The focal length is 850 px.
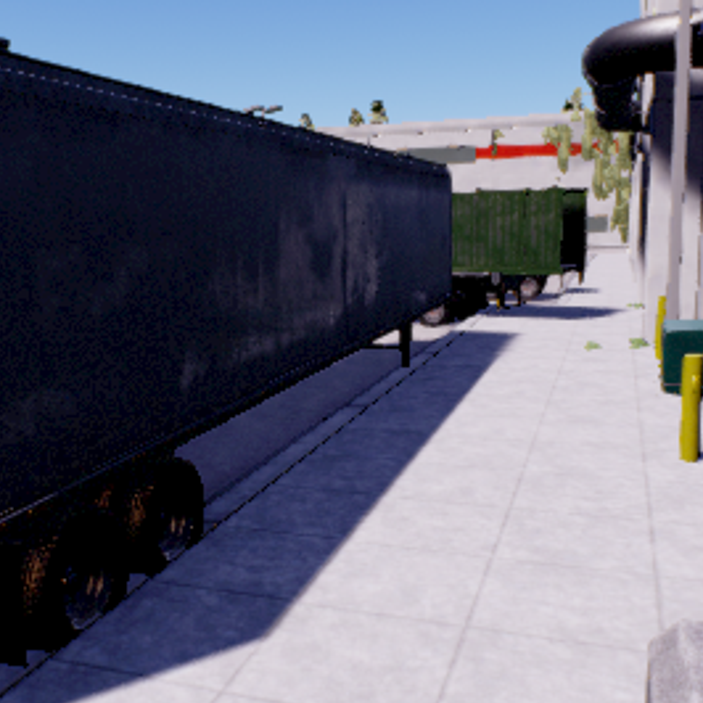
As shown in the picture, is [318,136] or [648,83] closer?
[318,136]

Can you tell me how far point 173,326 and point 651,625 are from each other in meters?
4.18

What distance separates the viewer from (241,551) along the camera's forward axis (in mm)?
7180

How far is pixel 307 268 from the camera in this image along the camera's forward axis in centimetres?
988

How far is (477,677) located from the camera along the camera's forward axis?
5210 mm

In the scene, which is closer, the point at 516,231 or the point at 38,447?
the point at 38,447

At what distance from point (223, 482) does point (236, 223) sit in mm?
3410

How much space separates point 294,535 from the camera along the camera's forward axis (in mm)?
7536

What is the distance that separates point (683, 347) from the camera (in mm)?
12908

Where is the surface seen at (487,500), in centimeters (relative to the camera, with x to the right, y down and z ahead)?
(132, 146, 841)

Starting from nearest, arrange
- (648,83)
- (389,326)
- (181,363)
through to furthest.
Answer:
(181,363), (389,326), (648,83)

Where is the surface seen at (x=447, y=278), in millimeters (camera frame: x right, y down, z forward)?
(2024, -1572, 18243)

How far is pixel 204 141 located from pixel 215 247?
93cm

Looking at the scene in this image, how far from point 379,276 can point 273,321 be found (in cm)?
427

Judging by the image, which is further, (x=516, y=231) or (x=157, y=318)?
(x=516, y=231)

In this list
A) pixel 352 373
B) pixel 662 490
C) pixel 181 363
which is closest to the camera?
pixel 181 363

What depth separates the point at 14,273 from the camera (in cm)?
498

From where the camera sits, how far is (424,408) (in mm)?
12454

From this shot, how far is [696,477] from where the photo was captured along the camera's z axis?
29.9ft

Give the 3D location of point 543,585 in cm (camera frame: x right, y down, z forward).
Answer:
(144, 177, 650)

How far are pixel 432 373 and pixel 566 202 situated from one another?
1038 centimetres

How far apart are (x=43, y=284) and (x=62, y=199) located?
59cm

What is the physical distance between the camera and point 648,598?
6.28m
